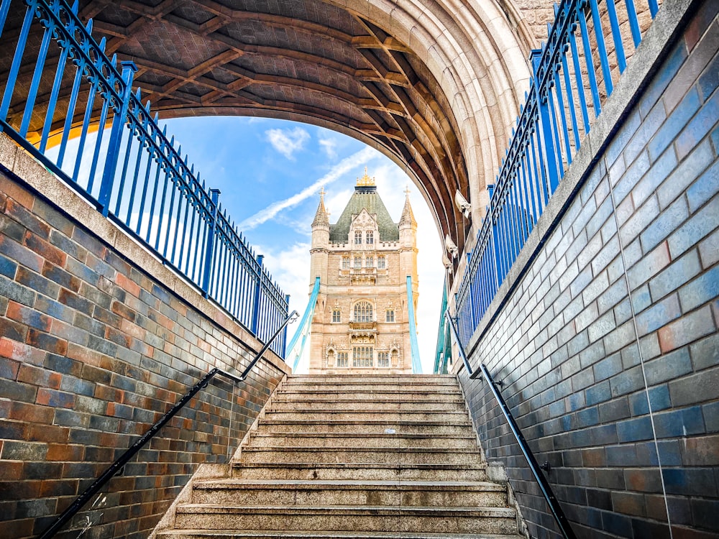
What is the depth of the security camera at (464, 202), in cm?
682.4
